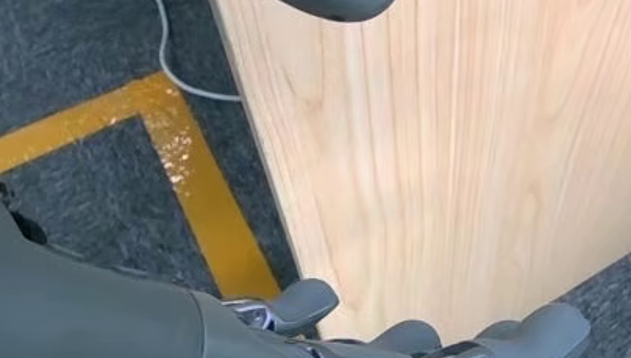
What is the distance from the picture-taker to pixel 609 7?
0.407 m

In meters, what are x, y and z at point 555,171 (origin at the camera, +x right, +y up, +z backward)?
(0.190, 0.006, -0.534)

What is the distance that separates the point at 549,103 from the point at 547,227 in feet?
0.603

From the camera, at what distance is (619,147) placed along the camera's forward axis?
1.815 ft

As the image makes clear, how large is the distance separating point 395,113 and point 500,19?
0.079m

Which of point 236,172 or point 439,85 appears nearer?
point 439,85

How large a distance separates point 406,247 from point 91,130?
1.650ft

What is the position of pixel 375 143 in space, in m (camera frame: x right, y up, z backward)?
(0.036, 0.021, -0.409)

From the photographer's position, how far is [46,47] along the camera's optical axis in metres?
0.942

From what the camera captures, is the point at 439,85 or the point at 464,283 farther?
the point at 464,283

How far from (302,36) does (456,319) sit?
16.55 inches

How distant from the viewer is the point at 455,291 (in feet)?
2.018

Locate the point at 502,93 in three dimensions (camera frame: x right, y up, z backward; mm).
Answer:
(117, 54, -426)

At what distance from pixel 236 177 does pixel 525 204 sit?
385 mm

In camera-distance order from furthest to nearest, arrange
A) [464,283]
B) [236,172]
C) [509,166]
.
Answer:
[236,172]
[464,283]
[509,166]

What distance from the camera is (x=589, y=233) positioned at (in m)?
0.660

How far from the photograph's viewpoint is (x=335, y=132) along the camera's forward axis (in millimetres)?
387

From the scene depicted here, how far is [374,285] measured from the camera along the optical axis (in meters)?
0.539

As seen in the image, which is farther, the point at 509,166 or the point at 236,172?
the point at 236,172

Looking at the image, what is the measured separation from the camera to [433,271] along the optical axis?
1.863ft

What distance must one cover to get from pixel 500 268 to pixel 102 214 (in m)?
0.452

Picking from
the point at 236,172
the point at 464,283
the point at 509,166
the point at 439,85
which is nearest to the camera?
the point at 439,85

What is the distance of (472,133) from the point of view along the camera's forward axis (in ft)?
1.459
